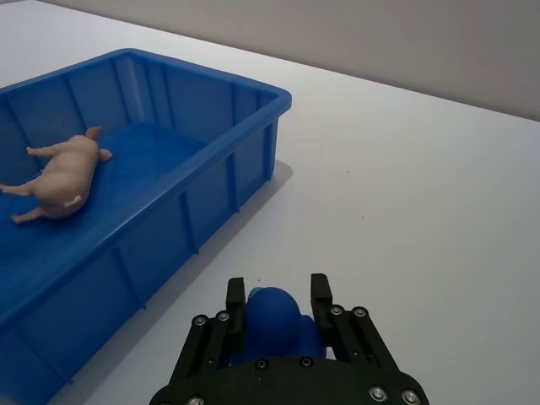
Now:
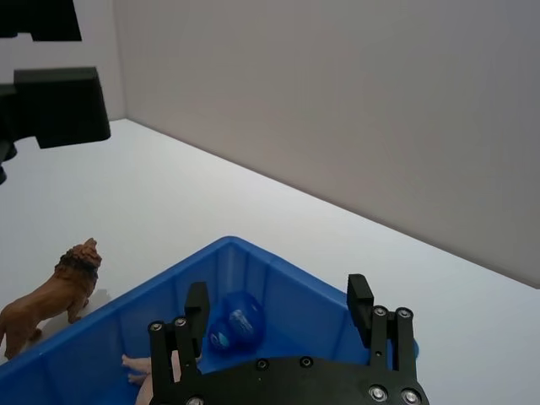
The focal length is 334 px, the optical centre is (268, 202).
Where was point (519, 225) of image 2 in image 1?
[420, 31]
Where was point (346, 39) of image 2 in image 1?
out of view
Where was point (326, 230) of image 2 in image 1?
[245, 69]
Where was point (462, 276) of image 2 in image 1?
[371, 90]
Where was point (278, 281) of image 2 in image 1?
[175, 78]
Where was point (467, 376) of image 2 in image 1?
[359, 151]
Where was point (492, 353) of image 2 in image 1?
[385, 135]
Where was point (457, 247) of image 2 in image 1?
[370, 70]
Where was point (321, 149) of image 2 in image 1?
out of view
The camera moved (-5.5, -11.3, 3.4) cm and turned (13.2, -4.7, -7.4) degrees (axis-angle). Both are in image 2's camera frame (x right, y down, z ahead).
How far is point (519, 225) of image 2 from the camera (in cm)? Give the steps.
In image 1: (420, 31)
Lens distortion: small
With the camera's turn undone = (420, 31) rotated by (-13.2, 4.7, 7.4) degrees = (456, 135)
Shift in y = 135 - 225 = -90 px
Pixels from centre = 135 - 202 = -67 px
Depth = (focal length · move down - pixels from centre · move ahead) / shift = (334 · (-11.3) - (-67) · 3.4) / (-90) = (-3774.2 - (-227.8)) / (-90) = -3546.4 / (-90) = 39.4 cm
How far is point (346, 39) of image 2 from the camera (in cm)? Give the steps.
In image 1: out of view, so can't triangulate
Estimated depth ≈ 42.2 cm
